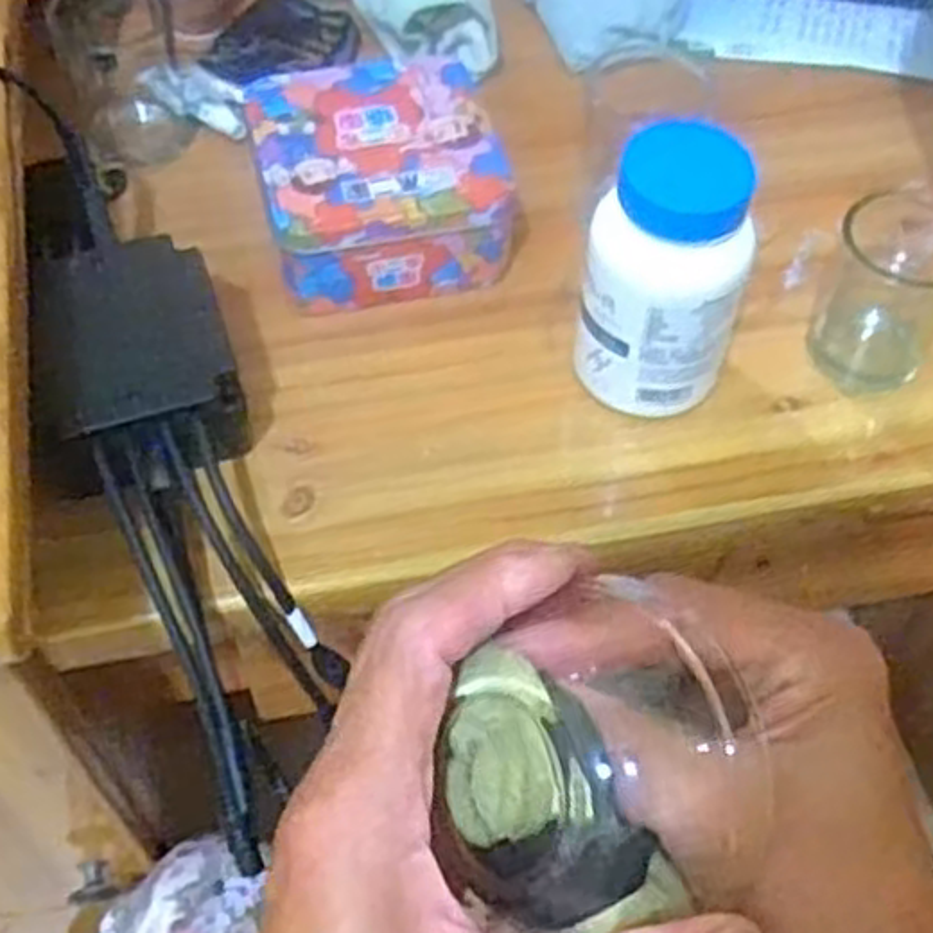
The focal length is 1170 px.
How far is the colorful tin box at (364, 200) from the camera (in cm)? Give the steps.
Edges: (264, 207), (511, 162)
Actual span ≈ 10.8 cm
Span in the image = √((511 - 264)² + (207 - 162)²) = 251 px
Distance = focal length × actual span / span in the image = 1170 × 10.8 / 251 = 50.3 cm
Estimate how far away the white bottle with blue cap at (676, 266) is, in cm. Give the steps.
Edges: (705, 122), (623, 413)
Actual span ≈ 11.2 cm
Span in the image = √((705 - 623)² + (413 - 122)²) = 302 px
Distance = focal length × actual span / span in the image = 1170 × 11.2 / 302 = 43.4 cm
